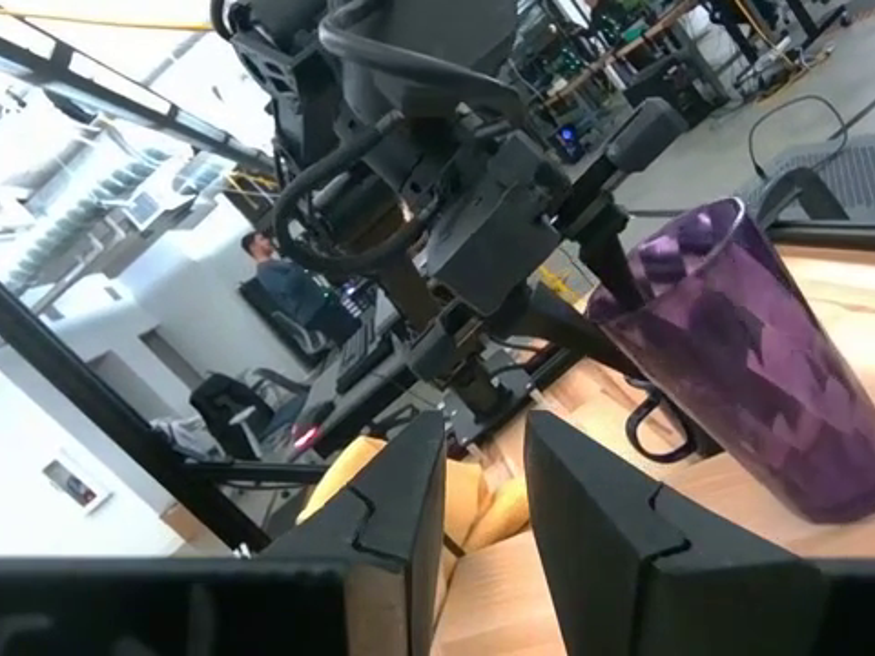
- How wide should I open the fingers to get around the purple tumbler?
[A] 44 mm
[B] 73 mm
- B
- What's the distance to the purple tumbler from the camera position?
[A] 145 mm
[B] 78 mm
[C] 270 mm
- C
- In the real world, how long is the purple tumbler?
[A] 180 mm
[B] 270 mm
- A
